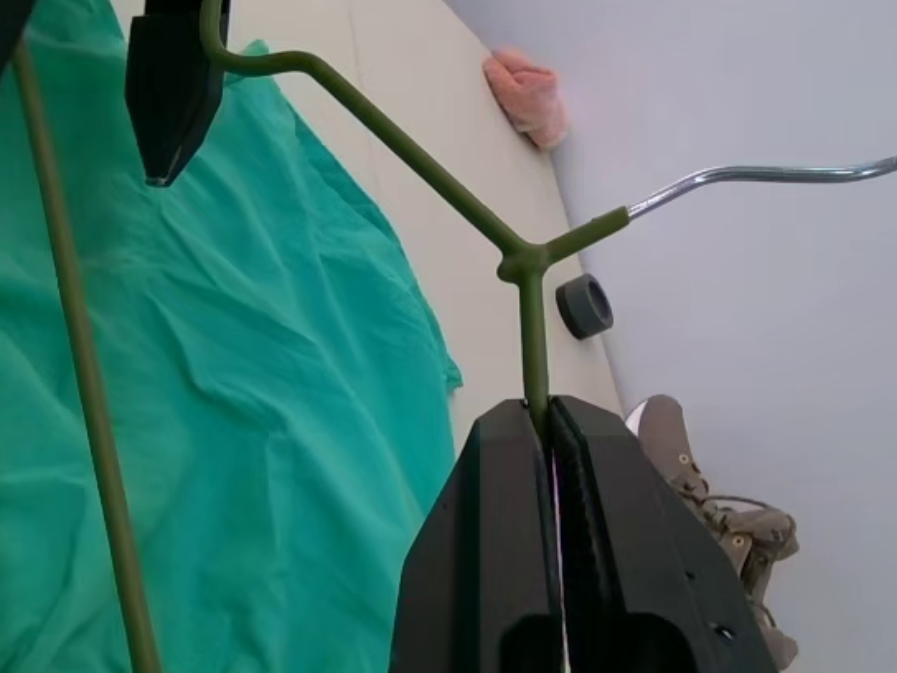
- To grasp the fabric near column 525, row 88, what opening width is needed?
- Approx. 2.9 in.
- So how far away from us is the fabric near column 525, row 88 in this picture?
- Approx. 29.7 in.
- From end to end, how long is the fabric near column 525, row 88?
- Approx. 5.2 in.
